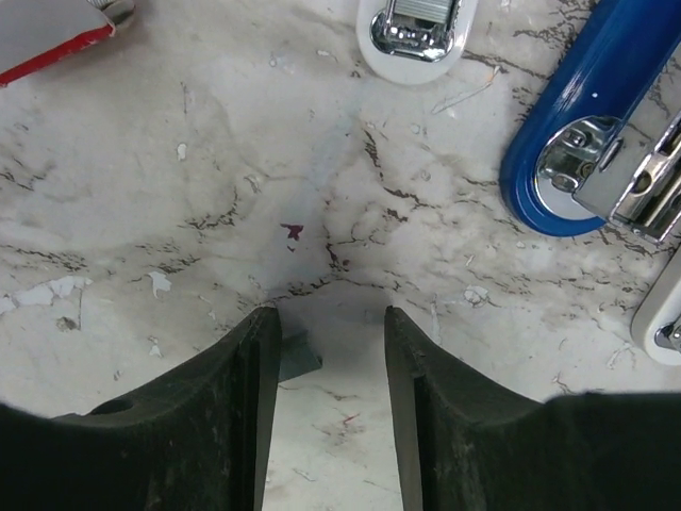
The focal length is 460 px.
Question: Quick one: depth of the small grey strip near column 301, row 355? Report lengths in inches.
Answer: 6.2 inches

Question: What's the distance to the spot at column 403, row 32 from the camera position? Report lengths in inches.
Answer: 4.1 inches

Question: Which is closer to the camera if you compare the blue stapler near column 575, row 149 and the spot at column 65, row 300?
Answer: The blue stapler near column 575, row 149

